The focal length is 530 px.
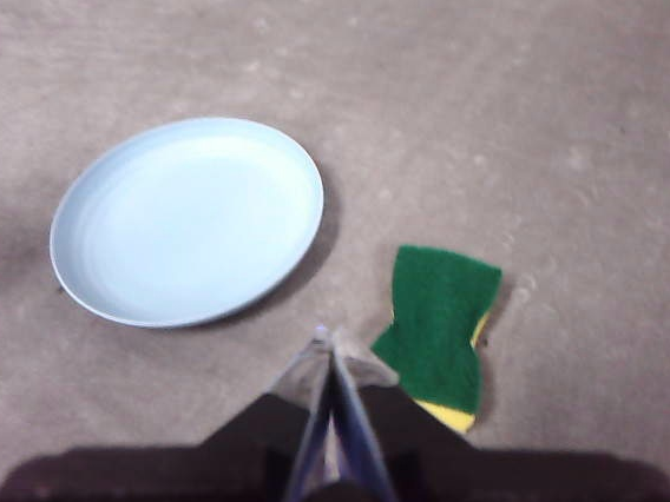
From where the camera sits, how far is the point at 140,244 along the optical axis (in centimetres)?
40.0

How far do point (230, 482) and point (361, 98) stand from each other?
0.47 m

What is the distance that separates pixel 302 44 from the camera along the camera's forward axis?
550 millimetres

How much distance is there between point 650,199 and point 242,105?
0.35 metres

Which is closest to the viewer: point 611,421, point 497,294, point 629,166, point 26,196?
point 611,421

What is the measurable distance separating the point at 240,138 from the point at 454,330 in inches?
9.78

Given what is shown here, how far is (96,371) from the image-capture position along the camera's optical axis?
0.35 meters

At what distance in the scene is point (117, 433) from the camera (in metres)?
0.32

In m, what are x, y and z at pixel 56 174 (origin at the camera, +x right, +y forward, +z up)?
(-0.240, 0.457, 0.066)

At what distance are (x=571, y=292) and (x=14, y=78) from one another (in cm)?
56.4

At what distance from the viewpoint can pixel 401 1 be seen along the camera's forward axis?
0.58 m

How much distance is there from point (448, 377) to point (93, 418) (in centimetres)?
21.5

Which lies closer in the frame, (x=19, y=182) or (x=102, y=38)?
(x=19, y=182)

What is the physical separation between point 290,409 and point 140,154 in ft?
1.33

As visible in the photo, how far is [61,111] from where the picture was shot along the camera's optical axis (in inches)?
20.07

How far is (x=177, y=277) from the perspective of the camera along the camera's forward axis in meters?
0.38

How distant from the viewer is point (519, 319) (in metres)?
0.35

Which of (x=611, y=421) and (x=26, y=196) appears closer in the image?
(x=611, y=421)

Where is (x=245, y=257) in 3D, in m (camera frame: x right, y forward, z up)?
(-0.065, 0.385, -0.005)

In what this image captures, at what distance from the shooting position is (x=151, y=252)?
0.40m

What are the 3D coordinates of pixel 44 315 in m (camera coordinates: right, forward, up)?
(-0.203, 0.374, -0.045)

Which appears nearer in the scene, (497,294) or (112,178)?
(497,294)

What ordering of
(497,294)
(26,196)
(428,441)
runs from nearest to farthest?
(428,441)
(497,294)
(26,196)
